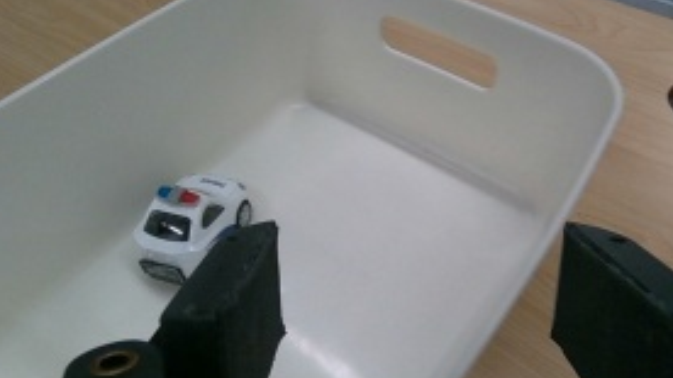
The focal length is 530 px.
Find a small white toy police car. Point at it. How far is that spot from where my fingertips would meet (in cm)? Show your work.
Where the fingertips would meet: at (414, 262), depth ≈ 11.2 cm
Small white toy police car: at (193, 225), depth ≈ 24.5 cm
Ahead = object depth - fingertip depth = 24.5 - 11.2 = 13.3 cm
Right of the fingertips ≈ -9.1 cm
Down from the fingertips ≈ -0.9 cm
Distance = √(ahead² + right² + down²) = √(13.3² + (-9.1)² + (-0.9)²) = 16.1 cm
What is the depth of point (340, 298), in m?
0.260
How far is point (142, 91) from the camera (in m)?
0.255
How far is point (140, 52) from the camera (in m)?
0.247
